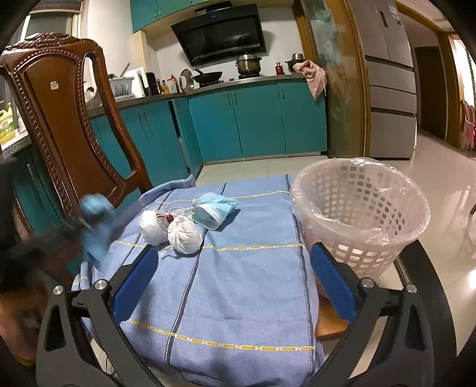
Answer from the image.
Please work out how wide the blue face mask at (212,208) is.
(A) 37 mm
(B) 126 mm
(C) 68 mm
-> C
What is the distance between the camera and the blue face mask at (212,208)?
(A) 527 mm
(B) 332 mm
(C) 209 mm
(D) 132 mm
-> B
Now find how far the blue face mask at (212,208) is from the basket at (359,206).
(A) 147 mm
(B) 371 mm
(C) 233 mm
(D) 589 mm
-> B
What's the range from the camera to the basket at (359,206)?
(A) 279 mm
(B) 137 mm
(C) 195 mm
(D) 398 mm
-> D
